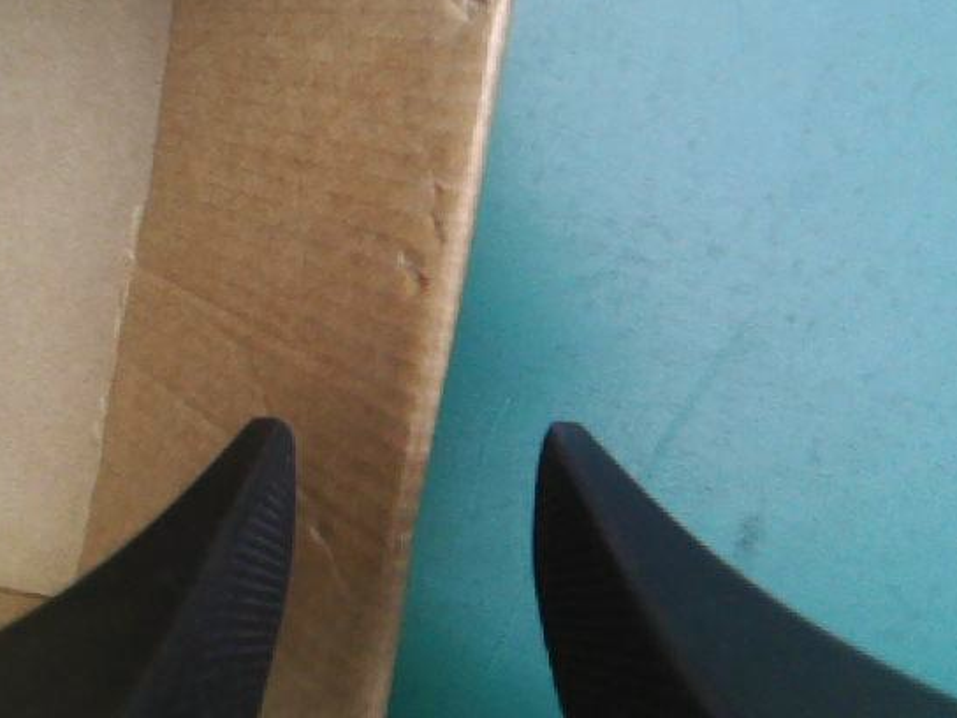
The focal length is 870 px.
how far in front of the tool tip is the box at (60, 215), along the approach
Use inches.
~4.6 in.
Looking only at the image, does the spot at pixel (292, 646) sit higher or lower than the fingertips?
Lower.
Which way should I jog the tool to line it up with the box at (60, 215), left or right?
Left.
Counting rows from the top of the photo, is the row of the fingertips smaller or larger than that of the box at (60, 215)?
Larger.
